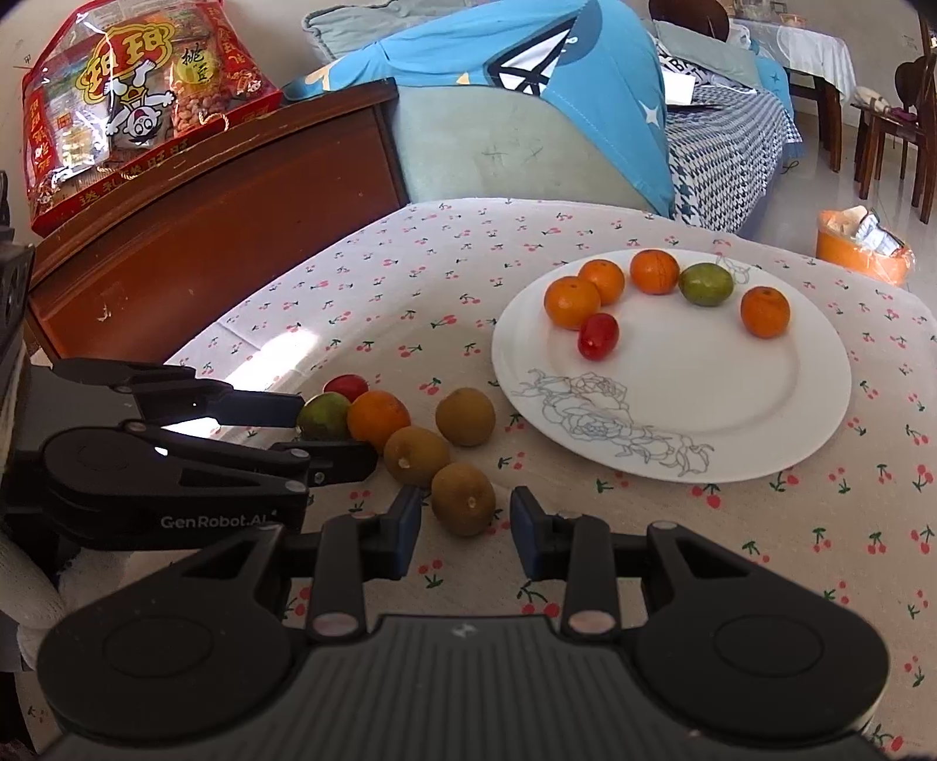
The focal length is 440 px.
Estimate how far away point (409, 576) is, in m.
0.16
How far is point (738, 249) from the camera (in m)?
0.29
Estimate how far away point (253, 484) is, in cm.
12.1
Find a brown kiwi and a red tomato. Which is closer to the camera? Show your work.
Brown kiwi: pixel (467, 413), depth ≈ 19.6 cm
Red tomato: pixel (600, 331), depth ≈ 21.8 cm
Depths: 19.6 < 21.8
Answer: brown kiwi
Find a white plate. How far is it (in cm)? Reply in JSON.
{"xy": [694, 400], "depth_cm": 18.9}
